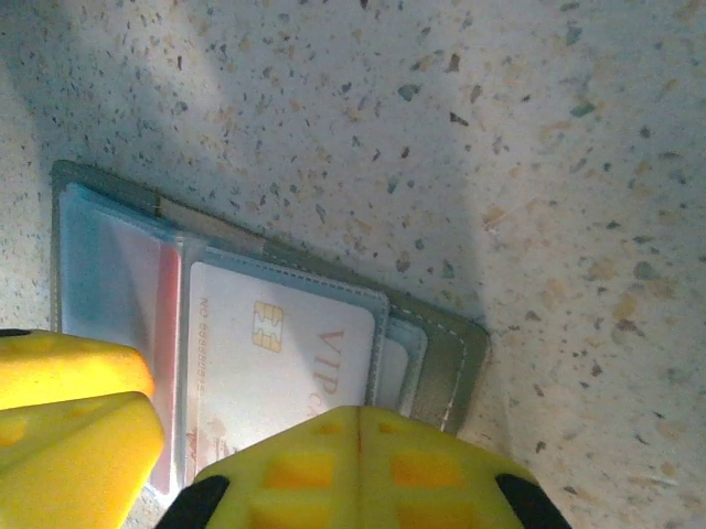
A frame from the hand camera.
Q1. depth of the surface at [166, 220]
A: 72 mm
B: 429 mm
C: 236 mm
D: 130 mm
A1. D: 130 mm

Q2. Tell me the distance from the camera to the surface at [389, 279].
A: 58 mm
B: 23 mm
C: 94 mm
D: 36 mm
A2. C: 94 mm

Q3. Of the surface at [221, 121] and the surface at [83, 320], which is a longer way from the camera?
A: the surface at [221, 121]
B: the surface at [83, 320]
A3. B: the surface at [83, 320]

